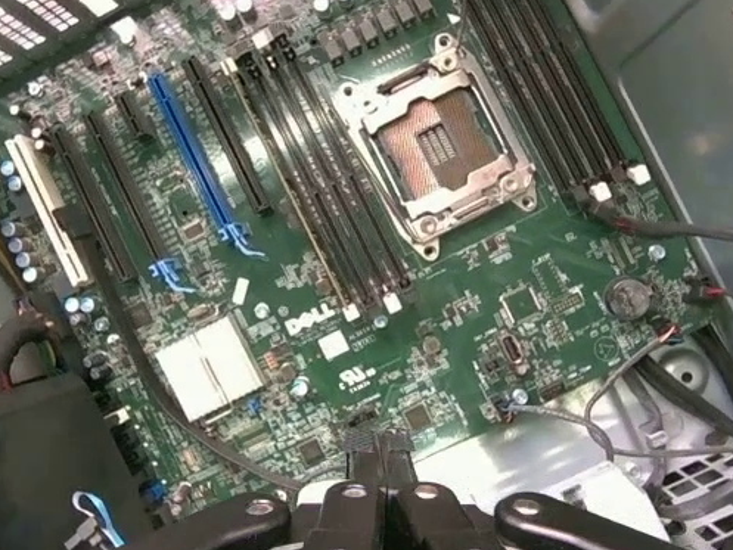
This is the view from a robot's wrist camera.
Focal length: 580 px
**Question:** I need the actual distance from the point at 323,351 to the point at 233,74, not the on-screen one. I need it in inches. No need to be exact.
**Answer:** As the crow flies, the point at 323,351 to the point at 233,74 is 6 inches.

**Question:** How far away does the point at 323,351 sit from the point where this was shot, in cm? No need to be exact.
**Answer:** The point at 323,351 appears at a camera distance of 31 centimeters.

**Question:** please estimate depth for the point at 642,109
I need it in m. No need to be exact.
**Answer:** The point at 642,109 lies at roughly 0.29 meters from the camera.

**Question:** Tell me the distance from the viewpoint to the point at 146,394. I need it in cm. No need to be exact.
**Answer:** The z-distance from the camera to the point at 146,394 is 31 centimeters.

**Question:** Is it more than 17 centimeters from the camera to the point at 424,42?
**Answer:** yes

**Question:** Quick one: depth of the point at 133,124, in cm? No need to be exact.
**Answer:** The range from the camera to the point at 133,124 is 30 centimeters.

